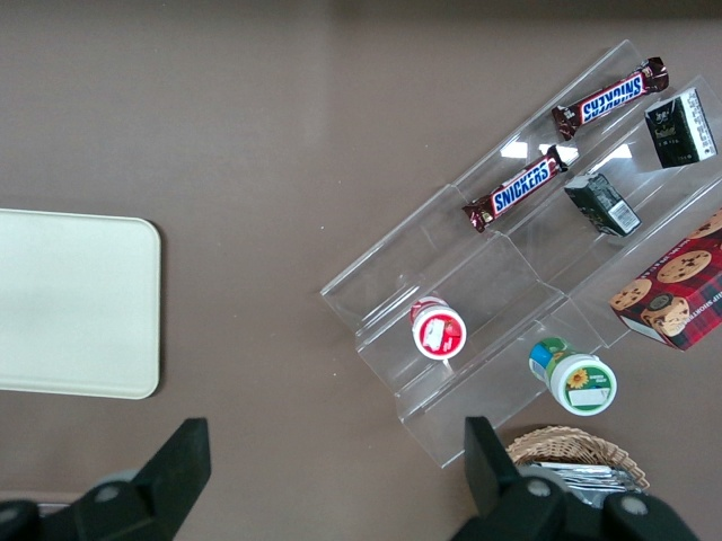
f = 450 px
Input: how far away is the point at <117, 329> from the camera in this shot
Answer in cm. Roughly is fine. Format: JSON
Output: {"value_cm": 63}
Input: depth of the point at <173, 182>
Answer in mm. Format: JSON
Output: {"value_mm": 604}
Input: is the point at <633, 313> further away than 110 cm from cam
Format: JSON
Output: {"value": false}
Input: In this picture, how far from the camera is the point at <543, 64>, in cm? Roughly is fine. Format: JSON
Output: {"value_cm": 57}
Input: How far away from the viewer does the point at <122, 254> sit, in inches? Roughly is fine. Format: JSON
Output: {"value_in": 24}
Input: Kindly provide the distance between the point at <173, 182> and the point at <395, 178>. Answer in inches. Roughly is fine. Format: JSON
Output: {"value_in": 12}
